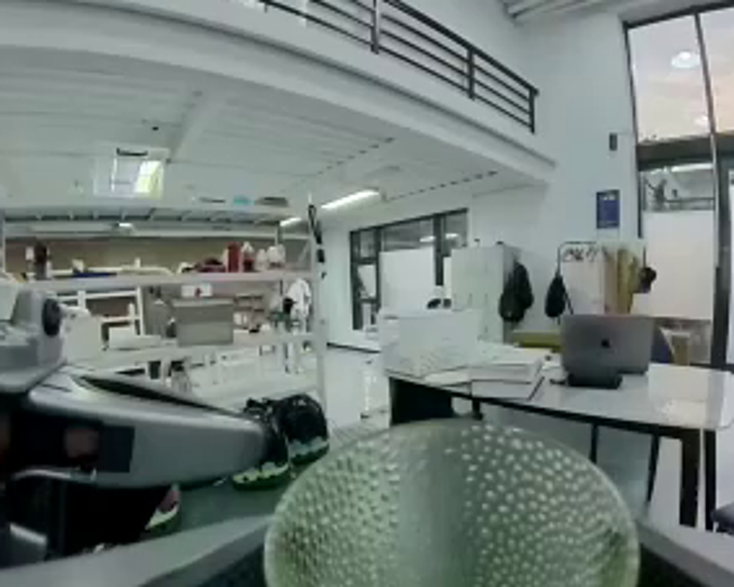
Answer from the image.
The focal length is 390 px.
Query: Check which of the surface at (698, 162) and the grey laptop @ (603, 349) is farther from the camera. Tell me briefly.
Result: The surface at (698, 162) is the more distant one.
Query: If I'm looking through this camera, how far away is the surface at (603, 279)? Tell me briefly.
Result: The depth is 12.8 ft.
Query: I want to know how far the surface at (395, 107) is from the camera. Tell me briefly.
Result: I'd say 10.6 ft.
